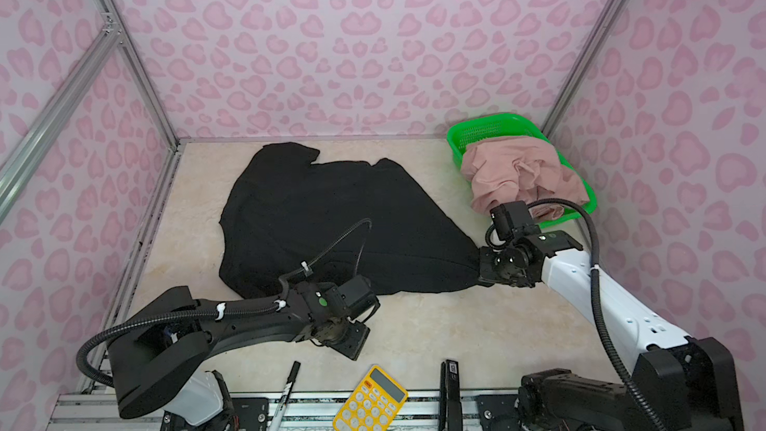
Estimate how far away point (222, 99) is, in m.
1.156
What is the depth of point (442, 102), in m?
1.171
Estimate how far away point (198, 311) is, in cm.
46.7
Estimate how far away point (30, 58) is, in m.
0.721
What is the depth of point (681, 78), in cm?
78.4
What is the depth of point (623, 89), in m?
0.936
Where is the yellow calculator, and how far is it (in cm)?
(364, 419), 73.5 cm
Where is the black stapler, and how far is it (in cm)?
(451, 422), 69.4 cm
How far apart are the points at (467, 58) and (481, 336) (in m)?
0.703
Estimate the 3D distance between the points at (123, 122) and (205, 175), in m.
0.257
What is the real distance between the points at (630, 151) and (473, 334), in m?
0.570
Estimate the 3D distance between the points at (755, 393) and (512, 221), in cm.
48.0
